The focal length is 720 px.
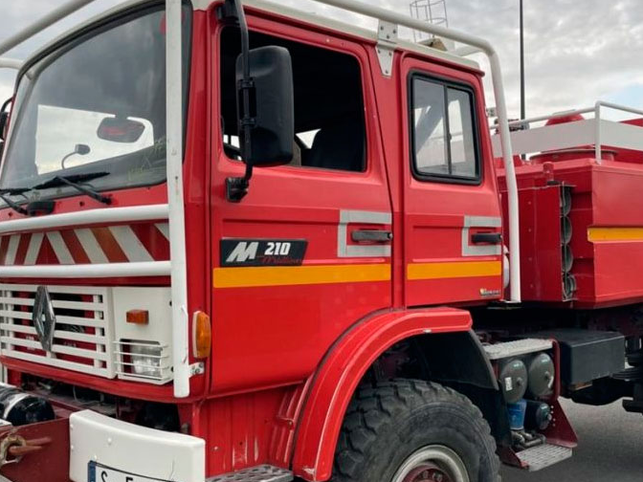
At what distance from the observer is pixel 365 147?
3.41 metres

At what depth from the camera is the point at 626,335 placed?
521 centimetres

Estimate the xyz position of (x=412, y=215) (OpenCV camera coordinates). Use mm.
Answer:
(442, -123, 3485)

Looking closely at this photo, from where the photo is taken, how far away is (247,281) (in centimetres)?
284

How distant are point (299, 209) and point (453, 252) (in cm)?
104

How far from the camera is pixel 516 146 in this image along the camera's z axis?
5377 millimetres

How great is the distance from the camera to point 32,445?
289 cm

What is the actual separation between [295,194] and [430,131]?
1030 mm

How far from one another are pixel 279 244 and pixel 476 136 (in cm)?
155

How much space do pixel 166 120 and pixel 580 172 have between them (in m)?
2.72

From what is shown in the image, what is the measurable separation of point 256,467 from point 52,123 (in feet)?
6.26

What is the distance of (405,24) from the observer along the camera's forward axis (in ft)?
11.8

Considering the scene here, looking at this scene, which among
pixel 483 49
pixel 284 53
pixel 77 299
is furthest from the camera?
pixel 483 49

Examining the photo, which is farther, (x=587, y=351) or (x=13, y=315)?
(x=587, y=351)

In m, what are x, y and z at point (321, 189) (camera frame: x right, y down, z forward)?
(0.00, -0.22, 3.13)

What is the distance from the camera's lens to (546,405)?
428cm

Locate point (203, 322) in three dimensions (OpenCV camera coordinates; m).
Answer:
(-0.43, 0.30, 2.67)

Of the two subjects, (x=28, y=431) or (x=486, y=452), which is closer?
(x=28, y=431)

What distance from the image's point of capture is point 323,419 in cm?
291

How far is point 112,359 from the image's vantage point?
2.90 meters

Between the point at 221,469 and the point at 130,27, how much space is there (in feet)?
6.12

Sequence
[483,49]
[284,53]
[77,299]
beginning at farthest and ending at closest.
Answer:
[483,49] > [77,299] > [284,53]

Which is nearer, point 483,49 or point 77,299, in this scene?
point 77,299
